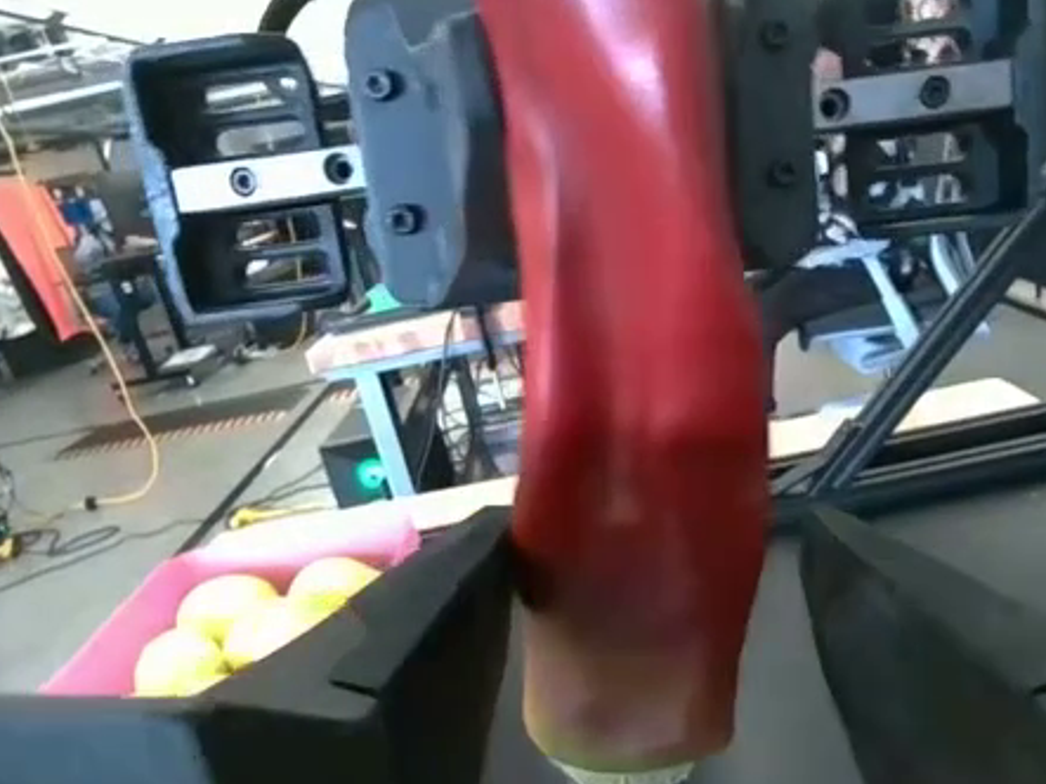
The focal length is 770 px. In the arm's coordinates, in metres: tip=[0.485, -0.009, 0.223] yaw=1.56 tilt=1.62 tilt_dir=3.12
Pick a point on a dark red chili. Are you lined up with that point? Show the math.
Dark red chili: at (629, 430)
Where the gripper would land if it went straight down: below the picture
Error right in the picture ~ -0.002 m
Error up in the picture ~ -0.010 m, ignoring height (the point only appears above the landing spot because of the viewpoint)
Picture right, in the arm's axes = (cos(yaw), sin(yaw)) = (cos(1.56), sin(1.56)) = (0.011, 1.000)
Picture up, in the arm's axes = (-sin(yaw), cos(yaw)) = (-1.000, 0.011)
Move = error right * picture right + error up * picture up = -0.002 * (0.011, 1.000) + (-0.010) * (-1.000, 0.011) = (0.010, -0.002) m
Goal = tip + move = (0.485, -0.009) + (0.010, -0.002) = (0.495, -0.011) m
Distance to move = sqrt(0.010**2 + (-0.002)**2) = 0.010 m
Lined up (within 0.02 m)? 0.010 < 0.02, so yes
